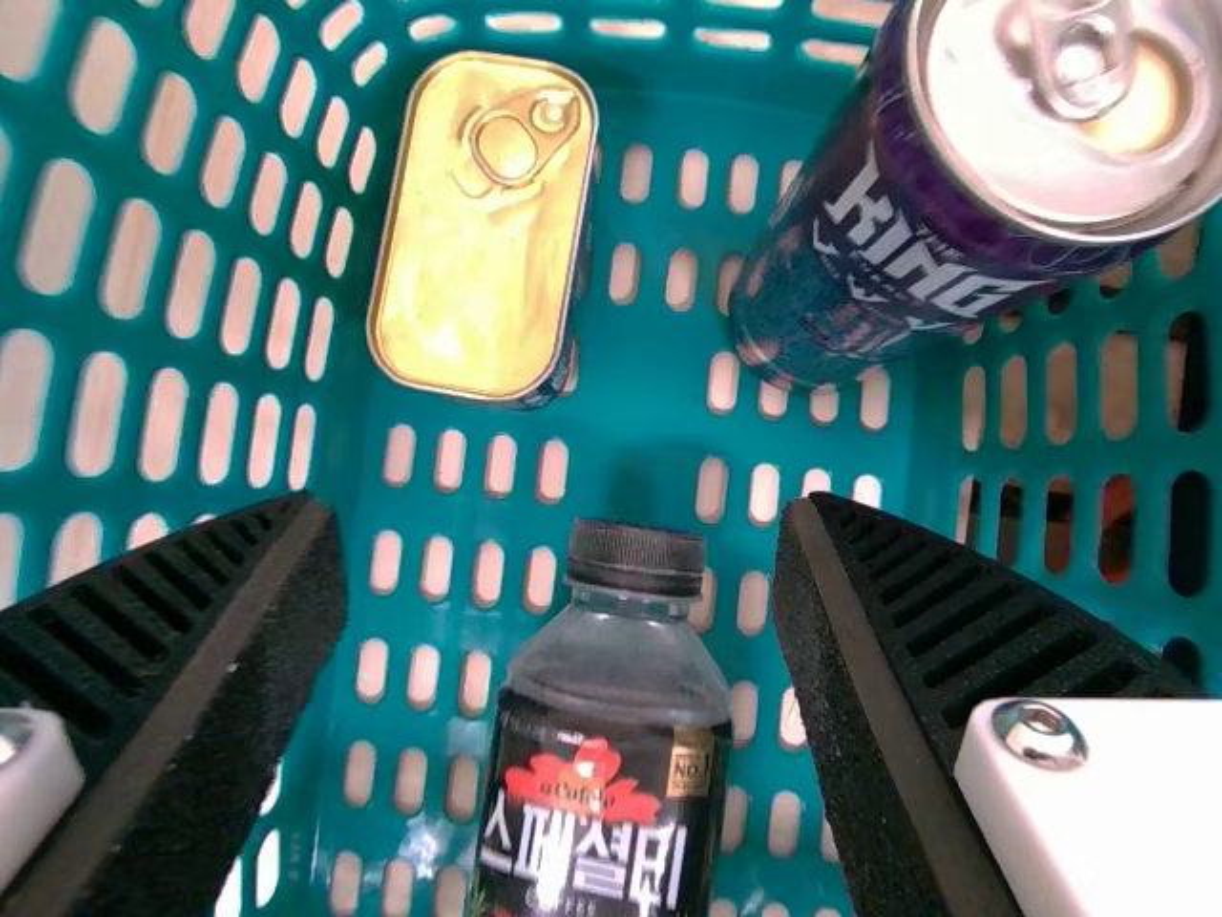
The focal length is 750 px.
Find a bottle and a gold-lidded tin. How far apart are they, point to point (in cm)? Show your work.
Bottle: at (604, 797), depth ≈ 18.3 cm
Gold-lidded tin: at (485, 247), depth ≈ 21.4 cm
Gap in the image plane ≈ 14.8 cm
Depth gap = 21.4 - 18.3 = 3.1 cm
Distance = √(gap in the image plane² + depth gap²) = √(14.8² + 3.1²) = 15.1 cm
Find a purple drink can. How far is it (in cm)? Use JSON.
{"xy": [1016, 144], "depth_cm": 11.2}
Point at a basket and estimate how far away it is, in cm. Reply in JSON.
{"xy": [197, 148], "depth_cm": 17.3}
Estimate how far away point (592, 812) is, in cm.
18.3
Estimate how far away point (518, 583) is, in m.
0.26
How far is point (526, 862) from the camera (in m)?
0.18
